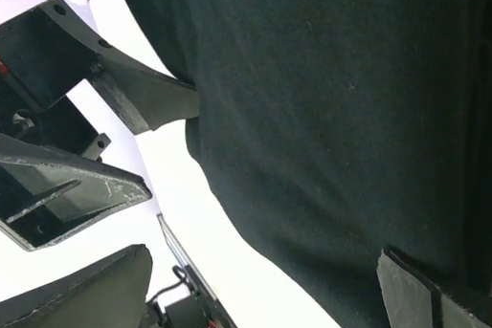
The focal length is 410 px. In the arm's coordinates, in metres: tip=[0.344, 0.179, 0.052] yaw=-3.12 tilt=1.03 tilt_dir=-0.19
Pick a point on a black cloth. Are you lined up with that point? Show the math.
Black cloth: at (341, 70)
Going straight down, the gripper lands at: (339, 223)
Gap right in the picture ~ -0.004 m
Gap up in the picture ~ 0.061 m
Picture right, in the arm's axes = (cos(yaw), sin(yaw)) = (cos(-3.12), sin(-3.12)) = (-1.000, -0.022)
Picture up, in the arm's axes = (-sin(yaw), cos(yaw)) = (0.022, -1.000)
Move = gap right * picture right + gap up * picture up = -0.004 * (-1.000, -0.022) + 0.061 * (0.022, -1.000) = (0.005, -0.061) m
Target = tip + move = (0.344, 0.179) + (0.005, -0.061) = (0.349, 0.118) m
Distance to move = sqrt(0.005**2 + (-0.061)**2) = 0.061 m
Lined up (within 0.02 m)? 0.061 >= 0.02, so no
